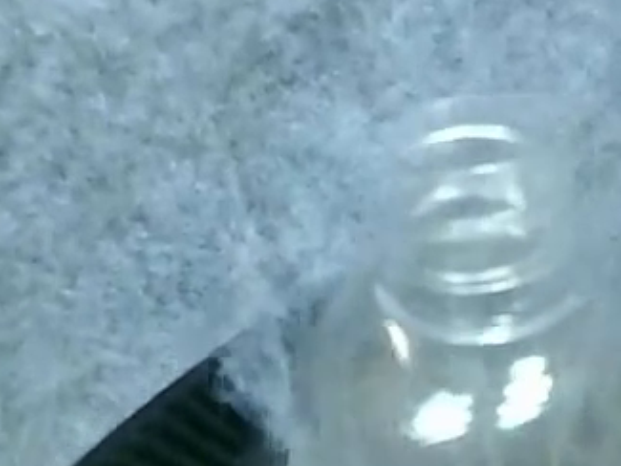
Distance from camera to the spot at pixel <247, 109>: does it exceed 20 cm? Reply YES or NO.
NO
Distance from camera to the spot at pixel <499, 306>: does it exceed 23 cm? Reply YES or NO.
NO
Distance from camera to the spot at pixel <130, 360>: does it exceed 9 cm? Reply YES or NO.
YES
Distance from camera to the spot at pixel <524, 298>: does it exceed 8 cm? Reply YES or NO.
YES
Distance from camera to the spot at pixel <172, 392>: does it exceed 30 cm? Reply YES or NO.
NO
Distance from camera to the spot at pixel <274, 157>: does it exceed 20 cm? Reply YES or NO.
NO
